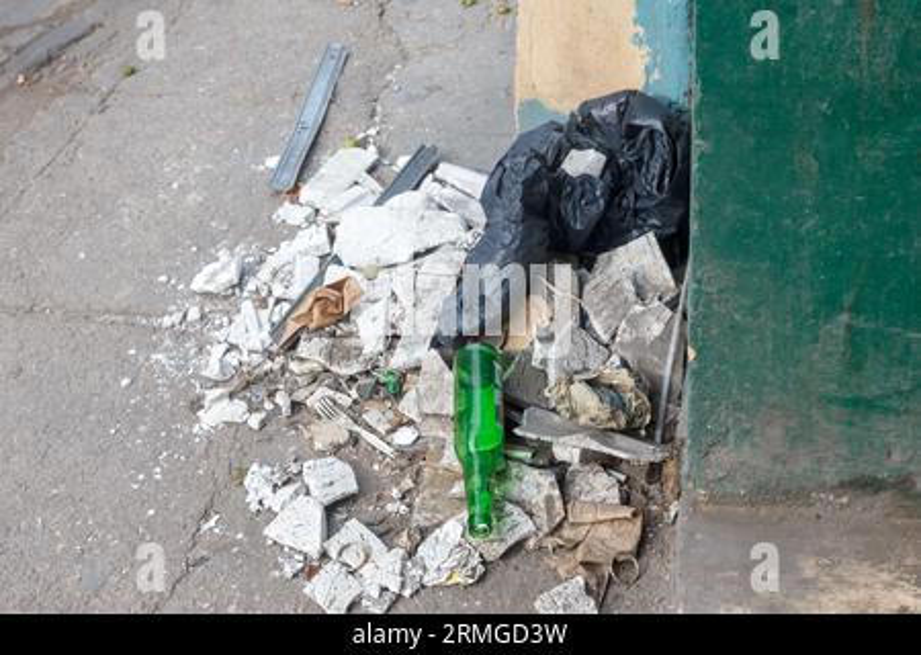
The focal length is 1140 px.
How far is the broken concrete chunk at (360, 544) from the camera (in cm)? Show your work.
Edge pixels: (343, 523), (379, 558)
Actual span ≈ 13.3 cm
Span in the image = √((379 − 343)² + (558 − 523)²) = 50 px
Depth = focal length × actual span ÷ span in the image = 1140 × 13.3 ÷ 50 = 303.2 cm
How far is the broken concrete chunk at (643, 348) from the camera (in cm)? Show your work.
Edge pixels: (666, 305), (648, 388)
Actual span ≈ 23.7 cm
Span in the image = √((666 − 648)² + (388 − 305)²) = 85 px
Depth = focal length × actual span ÷ span in the image = 1140 × 23.7 ÷ 85 = 317.9 cm
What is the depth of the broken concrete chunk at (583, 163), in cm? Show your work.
Edge pixels: (561, 162), (605, 163)
Actual span ≈ 13.7 cm
Span in the image = √((605 − 561)² + (163 − 162)²) = 44 px
Depth = focal length × actual span ÷ span in the image = 1140 × 13.7 ÷ 44 = 355.0 cm
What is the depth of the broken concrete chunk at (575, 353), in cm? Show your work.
Edge pixels: (533, 367), (601, 343)
Actual span ≈ 20.1 cm
Span in the image = √((601 − 533)² + (367 − 343)²) = 72 px
Depth = focal length × actual span ÷ span in the image = 1140 × 20.1 ÷ 72 = 318.2 cm
